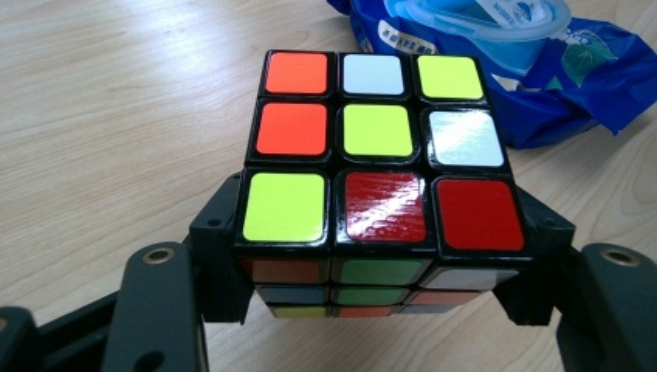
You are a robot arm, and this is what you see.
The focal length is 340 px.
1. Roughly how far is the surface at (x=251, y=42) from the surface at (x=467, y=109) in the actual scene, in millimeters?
~210 mm
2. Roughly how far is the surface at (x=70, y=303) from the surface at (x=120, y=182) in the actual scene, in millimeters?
~59 mm
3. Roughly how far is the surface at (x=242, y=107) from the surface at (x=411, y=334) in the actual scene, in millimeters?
~153 mm
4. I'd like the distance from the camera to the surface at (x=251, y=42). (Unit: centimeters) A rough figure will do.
~24 cm
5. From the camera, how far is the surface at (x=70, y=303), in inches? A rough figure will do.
~5 in
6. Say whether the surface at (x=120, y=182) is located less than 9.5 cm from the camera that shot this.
no
